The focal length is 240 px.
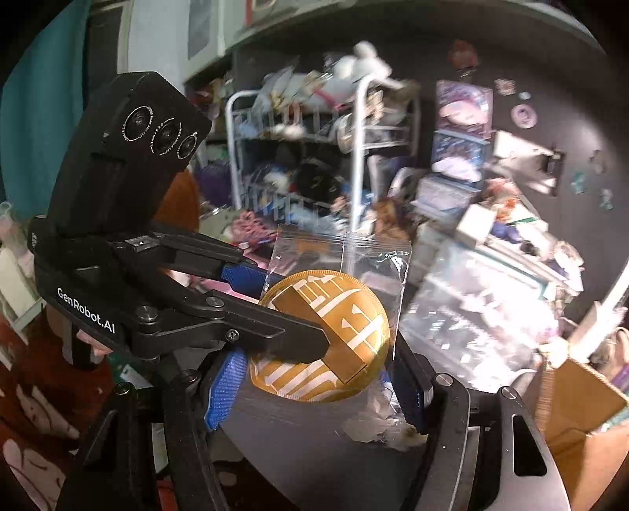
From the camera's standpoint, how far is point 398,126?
1.388ft

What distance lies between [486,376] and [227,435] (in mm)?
367

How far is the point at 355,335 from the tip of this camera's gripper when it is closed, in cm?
4.0

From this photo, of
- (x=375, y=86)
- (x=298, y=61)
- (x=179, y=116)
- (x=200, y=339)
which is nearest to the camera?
(x=200, y=339)

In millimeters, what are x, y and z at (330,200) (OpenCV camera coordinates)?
(28, -119, 412)

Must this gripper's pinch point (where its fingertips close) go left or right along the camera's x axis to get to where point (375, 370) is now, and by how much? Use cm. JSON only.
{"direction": "right", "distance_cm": 2.4}

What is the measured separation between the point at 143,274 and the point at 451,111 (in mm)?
413

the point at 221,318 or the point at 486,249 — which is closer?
the point at 221,318

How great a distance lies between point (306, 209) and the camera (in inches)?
18.05

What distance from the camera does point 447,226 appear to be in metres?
0.362

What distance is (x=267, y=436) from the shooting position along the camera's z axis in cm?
23.5

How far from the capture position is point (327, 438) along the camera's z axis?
0.234m

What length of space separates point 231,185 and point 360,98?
0.465 meters

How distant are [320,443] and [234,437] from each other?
0.104m

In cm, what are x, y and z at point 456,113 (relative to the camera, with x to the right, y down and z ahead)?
(21.6, -23.5, 26.4)

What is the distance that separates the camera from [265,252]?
50.0 centimetres

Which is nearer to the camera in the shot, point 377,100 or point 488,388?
point 488,388

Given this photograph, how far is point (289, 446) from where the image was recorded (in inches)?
8.87

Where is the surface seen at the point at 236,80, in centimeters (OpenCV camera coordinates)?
(-19.4, -46.8, 44.7)

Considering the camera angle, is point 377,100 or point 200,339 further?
point 377,100

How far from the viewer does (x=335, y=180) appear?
39.8cm

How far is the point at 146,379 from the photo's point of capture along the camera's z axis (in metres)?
0.638

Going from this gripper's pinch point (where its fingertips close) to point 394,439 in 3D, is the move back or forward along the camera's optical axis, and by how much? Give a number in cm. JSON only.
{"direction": "forward", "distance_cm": 8.3}

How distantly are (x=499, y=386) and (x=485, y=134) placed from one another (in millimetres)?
385

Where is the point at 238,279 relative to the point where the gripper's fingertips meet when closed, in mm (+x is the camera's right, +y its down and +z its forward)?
(-46, -30, 9)

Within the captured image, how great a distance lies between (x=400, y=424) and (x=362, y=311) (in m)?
0.230

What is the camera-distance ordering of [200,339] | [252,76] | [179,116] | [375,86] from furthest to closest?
[252,76] → [375,86] → [179,116] → [200,339]
